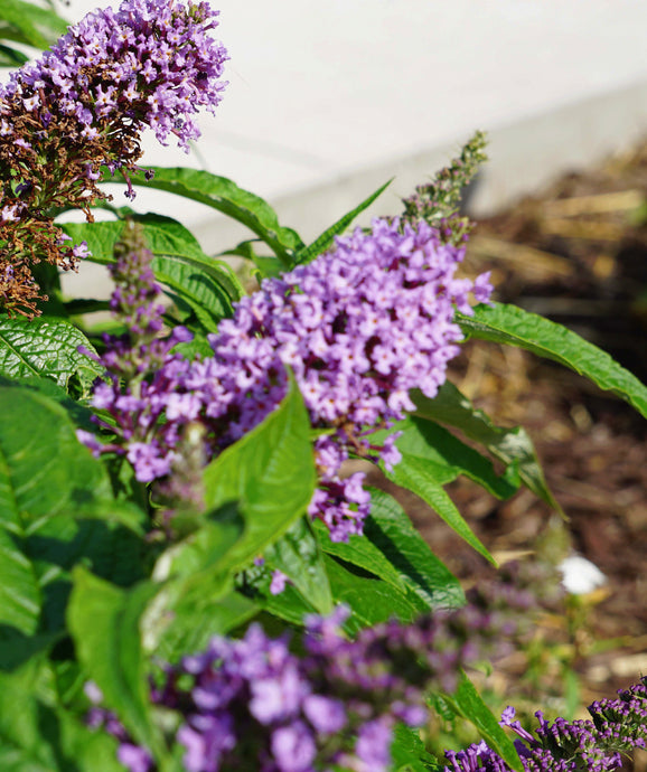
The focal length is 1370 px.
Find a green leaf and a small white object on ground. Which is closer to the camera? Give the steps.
Green leaf: at (225, 203), depth ≈ 44.5 cm
Small white object on ground: at (580, 575), depth ≈ 71.2 cm
Depths: 44.5 < 71.2
Closer: green leaf
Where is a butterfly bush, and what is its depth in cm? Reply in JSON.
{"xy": [327, 350], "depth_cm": 33.1}
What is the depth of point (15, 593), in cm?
31.4
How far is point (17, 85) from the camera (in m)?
0.39
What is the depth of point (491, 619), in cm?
29.2
